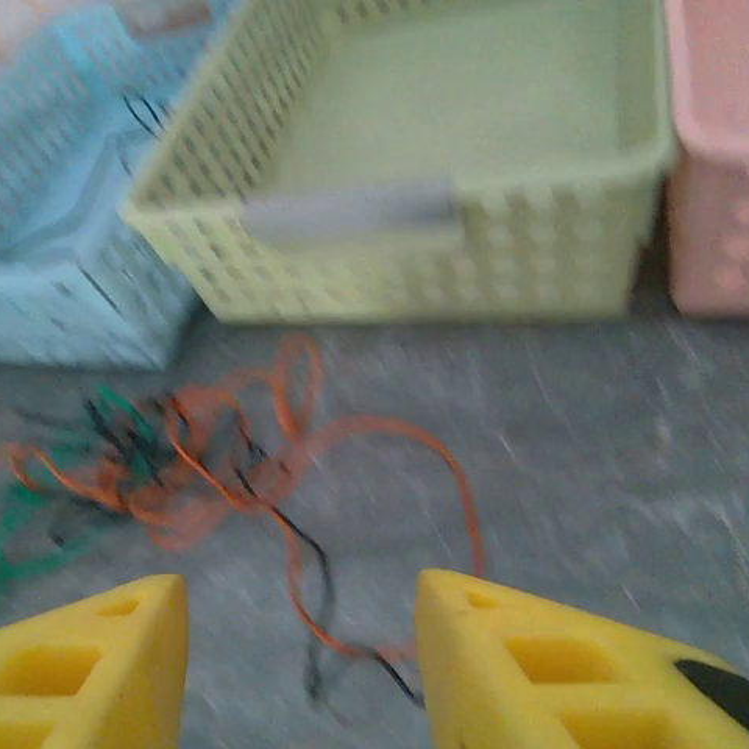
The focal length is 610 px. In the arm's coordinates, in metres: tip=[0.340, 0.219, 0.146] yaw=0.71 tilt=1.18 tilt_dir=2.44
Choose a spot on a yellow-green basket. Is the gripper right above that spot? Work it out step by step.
Yellow-green basket: at (417, 233)
Where the gripper would land: (447, 734)
Error right in the picture ~ 0.025 m (measured in the arm's xy plane; from this camera angle, the point appears left of the landing spot)
Error up in the picture ~ 0.147 m
Picture right, in the arm's axes = (cos(yaw), sin(yaw)) = (cos(0.71), sin(0.71)) = (0.758, 0.652)
Picture up, in the arm's axes = (-sin(yaw), cos(yaw)) = (-0.652, 0.758)
Move = error right * picture right + error up * picture up = 0.025 * (0.758, 0.652) + 0.147 * (-0.652, 0.758) = (-0.077, 0.128) m
New position = tip + move = (0.340, 0.219) + (-0.077, 0.128) = (0.263, 0.347) m
Distance to move = sqrt((-0.077)**2 + 0.128**2) = 0.149 m
Lined up (within 0.02 m)? 0.149 >= 0.02, so no
